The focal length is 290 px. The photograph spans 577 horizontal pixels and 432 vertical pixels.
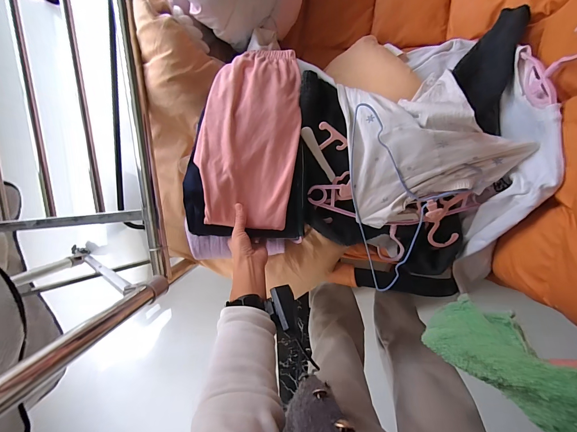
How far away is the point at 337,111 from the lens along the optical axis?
0.560 m

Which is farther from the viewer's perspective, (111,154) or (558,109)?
(111,154)

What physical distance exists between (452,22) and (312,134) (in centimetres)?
43.6

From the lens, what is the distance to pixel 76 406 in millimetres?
1243

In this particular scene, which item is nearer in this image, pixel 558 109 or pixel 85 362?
pixel 558 109

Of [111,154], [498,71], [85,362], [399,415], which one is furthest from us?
[85,362]

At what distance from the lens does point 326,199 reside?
0.586m

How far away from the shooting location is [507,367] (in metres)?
0.294

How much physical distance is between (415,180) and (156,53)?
543 millimetres

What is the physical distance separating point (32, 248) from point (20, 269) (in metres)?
0.085

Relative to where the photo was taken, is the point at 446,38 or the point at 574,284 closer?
the point at 574,284

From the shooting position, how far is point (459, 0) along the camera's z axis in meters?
0.628

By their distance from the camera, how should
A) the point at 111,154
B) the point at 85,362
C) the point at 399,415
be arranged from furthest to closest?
the point at 85,362 → the point at 111,154 → the point at 399,415

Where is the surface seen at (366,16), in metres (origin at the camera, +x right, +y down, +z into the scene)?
(0.184, -0.471, 0.687)

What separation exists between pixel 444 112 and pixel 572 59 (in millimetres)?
183

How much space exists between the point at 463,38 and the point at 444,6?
0.309ft

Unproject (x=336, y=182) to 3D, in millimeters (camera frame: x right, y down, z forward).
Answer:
(94, -66, 578)

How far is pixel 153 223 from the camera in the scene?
2.042 feet

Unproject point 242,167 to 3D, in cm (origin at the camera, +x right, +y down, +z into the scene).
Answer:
(-8.2, -8.6, 52.2)

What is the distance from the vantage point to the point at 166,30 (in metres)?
0.542

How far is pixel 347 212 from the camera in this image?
1.936 ft

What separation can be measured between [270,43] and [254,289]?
513mm

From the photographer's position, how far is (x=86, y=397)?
1.280 meters
